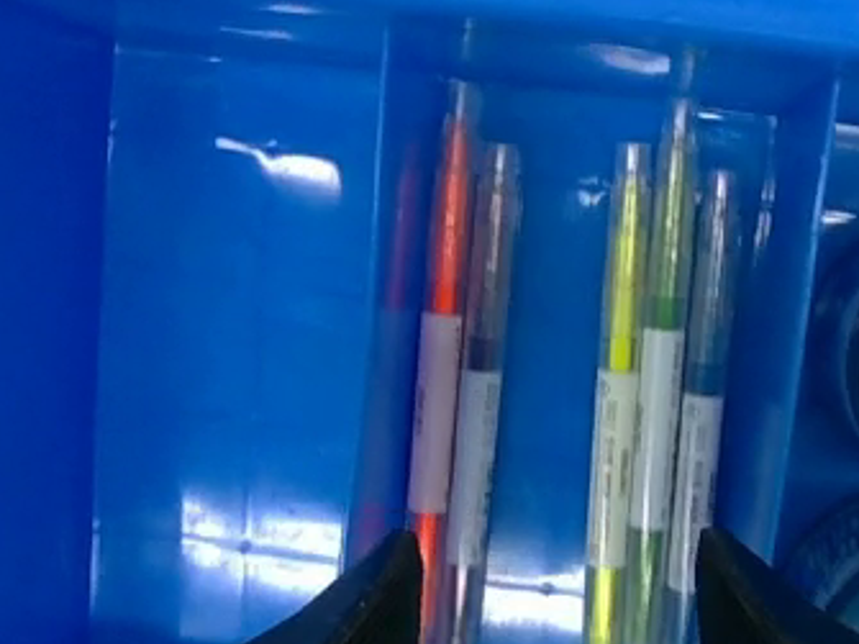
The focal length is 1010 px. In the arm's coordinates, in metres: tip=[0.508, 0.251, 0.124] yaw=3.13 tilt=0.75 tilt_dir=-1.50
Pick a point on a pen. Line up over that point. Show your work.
Pen: at (626, 247)
Where the gripper would land: (591, 429)
Gap right in the picture ~ 0.008 m
Gap up in the picture ~ 0.043 m
Picture right, in the arm's axes = (cos(yaw), sin(yaw)) = (cos(3.13), sin(3.13)) = (-1.000, 0.012)
Picture up, in the arm's axes = (-sin(yaw), cos(yaw)) = (-0.012, -1.000)
Move = gap right * picture right + gap up * picture up = 0.008 * (-1.000, 0.012) + 0.043 * (-0.012, -1.000) = (-0.009, -0.043) m
New position = tip + move = (0.508, 0.251) + (-0.009, -0.043) = (0.499, 0.208) m
Distance to move = sqrt((-0.009)**2 + (-0.043)**2) = 0.044 m
Lined up before moving (within 0.02 m)? 0.044 >= 0.02, so no
